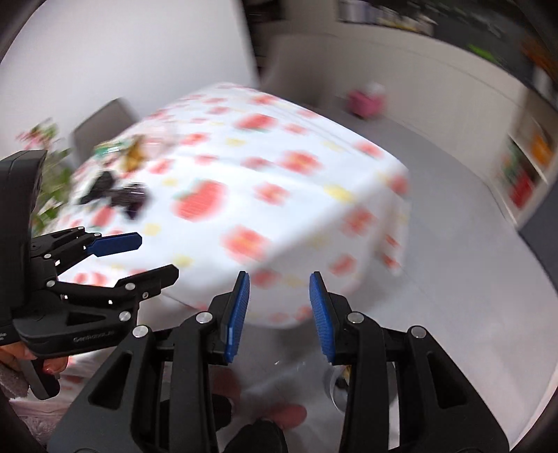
d_depth(the surface at x=244, y=71, the surface at x=289, y=74): 21.3 cm
the surface at x=142, y=290 depth from viewpoint: 11.8 cm
sensor-to-surface at x=338, y=158 distance: 29.4 cm
the surface at x=273, y=258 distance to camera: 22.8 cm
sensor-to-surface at x=342, y=99 distance: 197.0 cm
the surface at x=261, y=263 distance to camera: 22.2 cm
the surface at x=273, y=258 to the surface at x=338, y=158 straight line: 17.5 cm
d(the surface at x=244, y=71, the surface at x=342, y=99): 127.5 cm
